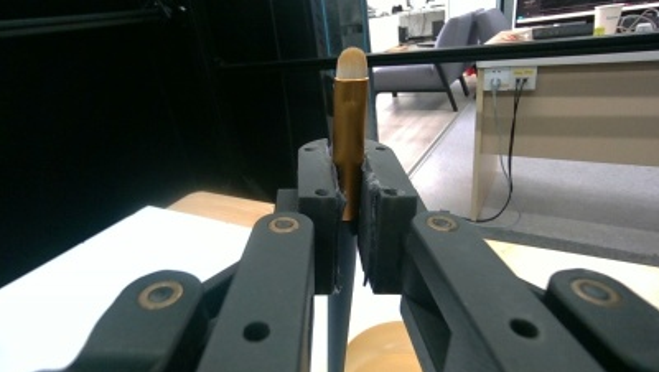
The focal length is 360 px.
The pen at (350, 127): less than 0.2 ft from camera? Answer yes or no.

No.

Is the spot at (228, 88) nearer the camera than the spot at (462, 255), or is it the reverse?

The spot at (462, 255).

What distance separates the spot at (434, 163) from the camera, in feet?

~7 ft.

